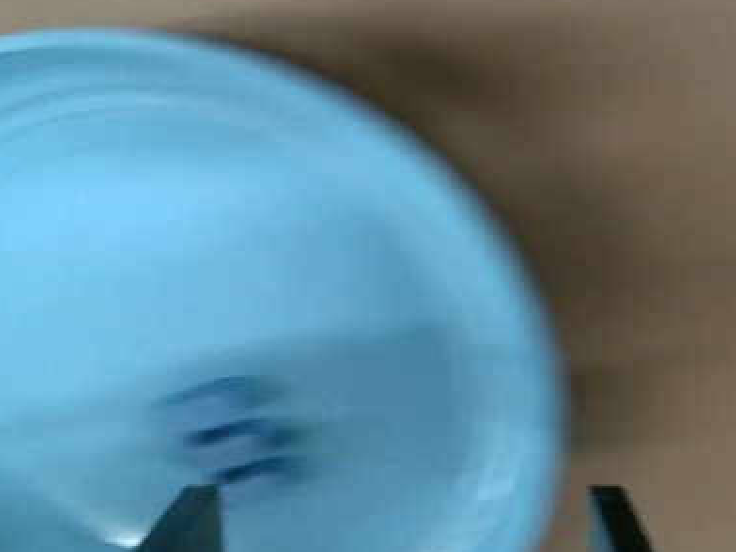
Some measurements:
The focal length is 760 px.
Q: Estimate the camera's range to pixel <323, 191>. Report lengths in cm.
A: Around 18.0 cm.
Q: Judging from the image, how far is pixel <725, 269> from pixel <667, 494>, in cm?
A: My estimate is 7.2 cm.
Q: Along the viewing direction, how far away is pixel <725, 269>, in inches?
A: Somewhere near 7.4 in.
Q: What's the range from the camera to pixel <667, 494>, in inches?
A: Pixel <667, 494> sits about 8.5 in away.
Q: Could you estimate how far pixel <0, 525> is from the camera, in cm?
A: Approximately 22.7 cm.
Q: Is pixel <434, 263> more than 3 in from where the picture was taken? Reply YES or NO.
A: YES.
